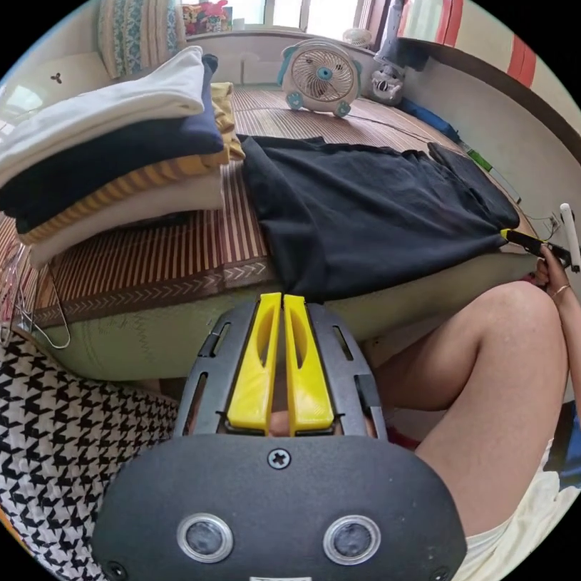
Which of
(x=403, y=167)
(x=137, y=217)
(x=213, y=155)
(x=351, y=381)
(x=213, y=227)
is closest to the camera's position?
(x=351, y=381)

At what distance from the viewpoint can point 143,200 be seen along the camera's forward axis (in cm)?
17.8

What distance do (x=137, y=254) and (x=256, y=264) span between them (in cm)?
17.8

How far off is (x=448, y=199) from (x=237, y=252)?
50.4 centimetres

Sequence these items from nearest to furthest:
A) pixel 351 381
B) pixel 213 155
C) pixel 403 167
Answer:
pixel 351 381, pixel 213 155, pixel 403 167

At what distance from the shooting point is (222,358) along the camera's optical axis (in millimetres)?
78

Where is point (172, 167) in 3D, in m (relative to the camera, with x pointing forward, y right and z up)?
(0.144, -0.105, 0.114)

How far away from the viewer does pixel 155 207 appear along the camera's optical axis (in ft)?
0.637

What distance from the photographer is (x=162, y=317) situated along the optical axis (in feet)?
0.676

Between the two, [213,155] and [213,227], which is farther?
[213,227]

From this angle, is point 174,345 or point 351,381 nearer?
point 351,381

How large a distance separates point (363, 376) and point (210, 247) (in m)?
0.235

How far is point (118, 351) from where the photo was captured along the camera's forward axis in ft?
0.613

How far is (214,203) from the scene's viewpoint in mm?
216

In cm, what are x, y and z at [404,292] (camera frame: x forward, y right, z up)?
(28.2, 17.6, 0.0)

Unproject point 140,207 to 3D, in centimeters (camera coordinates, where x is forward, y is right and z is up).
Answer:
(18.4, -17.2, 10.1)

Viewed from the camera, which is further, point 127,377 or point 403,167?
point 403,167

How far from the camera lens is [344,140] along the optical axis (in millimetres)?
457

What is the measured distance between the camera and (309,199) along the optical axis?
289 millimetres

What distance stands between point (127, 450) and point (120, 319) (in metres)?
0.224

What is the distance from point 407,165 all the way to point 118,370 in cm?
73.1

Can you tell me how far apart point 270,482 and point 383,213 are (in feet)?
1.189

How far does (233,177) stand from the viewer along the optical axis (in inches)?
11.98
